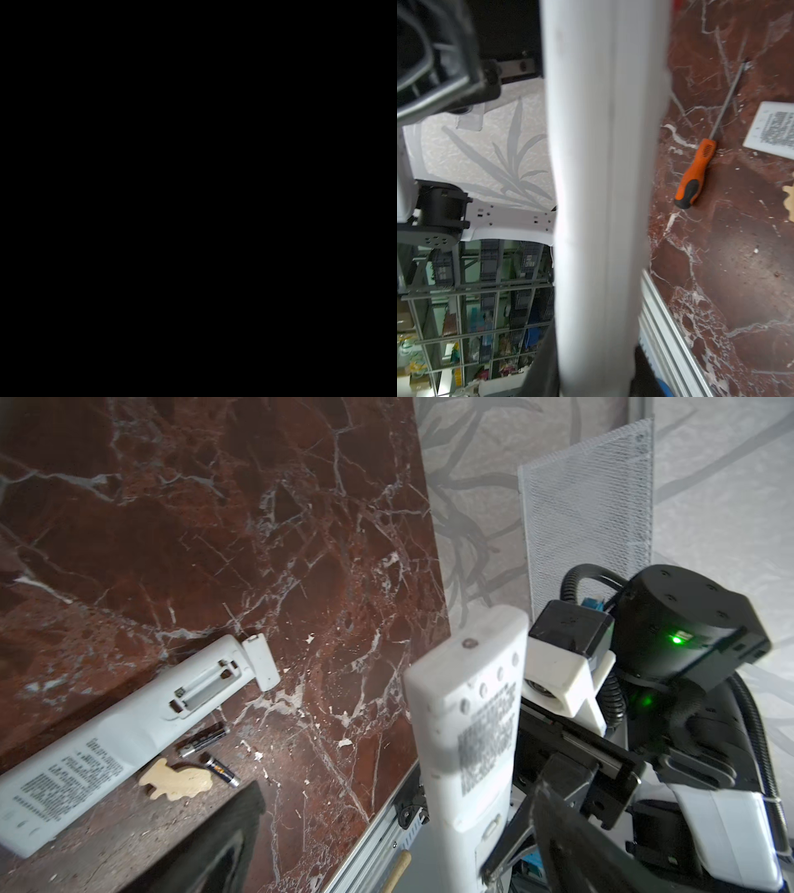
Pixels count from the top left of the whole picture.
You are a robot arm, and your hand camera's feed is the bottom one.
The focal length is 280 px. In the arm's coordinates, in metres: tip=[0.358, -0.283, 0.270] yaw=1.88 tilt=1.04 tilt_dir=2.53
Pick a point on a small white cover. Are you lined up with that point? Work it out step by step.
Small white cover: pixel (259, 658)
Where the gripper would land if lowered vertically: (164, 725)
Error right in the picture: about 0.083 m
Error up in the picture: about 0.053 m
Picture right, in the arm's axes = (cos(yaw), sin(yaw)) = (cos(1.88), sin(1.88)) = (-0.304, 0.953)
Picture up, in the arm's axes = (-sin(yaw), cos(yaw)) = (-0.953, -0.304)
Move = error right * picture right + error up * picture up = 0.083 * (-0.304, 0.953) + 0.053 * (-0.953, -0.304) = (-0.076, 0.063) m
Goal = tip + move = (0.358, -0.283) + (-0.076, 0.063) = (0.282, -0.220) m
Length of the move = sqrt((-0.076)^2 + 0.063^2) = 0.099 m
Lined up (within 0.02 m)? 0.099 >= 0.02, so no
